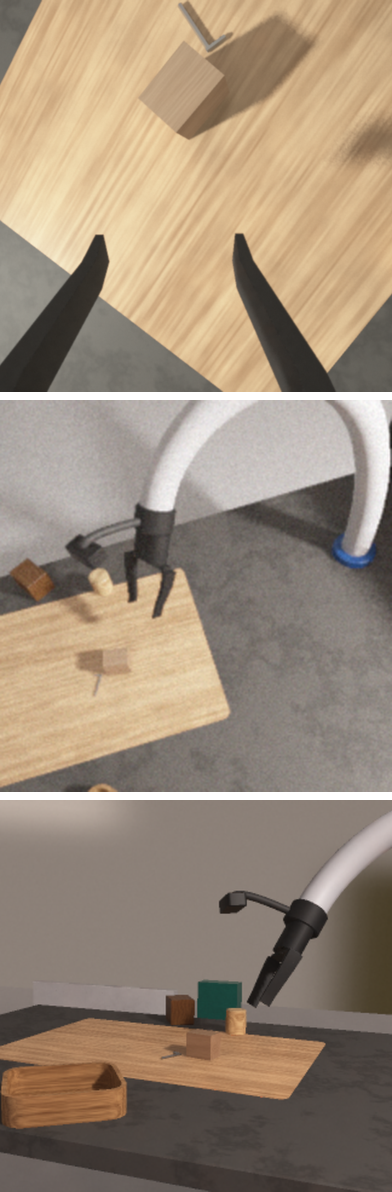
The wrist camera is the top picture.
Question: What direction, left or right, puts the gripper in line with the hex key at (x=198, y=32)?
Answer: right

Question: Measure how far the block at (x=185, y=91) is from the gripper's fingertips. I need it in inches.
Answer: 4.0

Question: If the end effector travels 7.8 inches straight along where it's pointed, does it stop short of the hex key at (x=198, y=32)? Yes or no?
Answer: No

